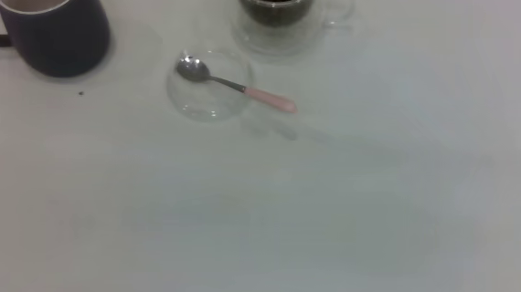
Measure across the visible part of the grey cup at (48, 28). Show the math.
Actual size ≈ 9.5 cm
Edges: (5, 28), (109, 28)
Size in pixels = 109 − 5 = 104 px
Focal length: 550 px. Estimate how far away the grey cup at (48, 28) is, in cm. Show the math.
Depth = focal length × actual size ÷ size in pixels = 550 × 9.5 ÷ 104 = 50.2 cm
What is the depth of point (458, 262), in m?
0.479
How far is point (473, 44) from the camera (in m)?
0.577
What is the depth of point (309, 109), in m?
0.542
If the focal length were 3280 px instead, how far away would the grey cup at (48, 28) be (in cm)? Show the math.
Depth = focal length × actual size ÷ size in pixels = 3280 × 9.5 ÷ 104 = 299.6 cm
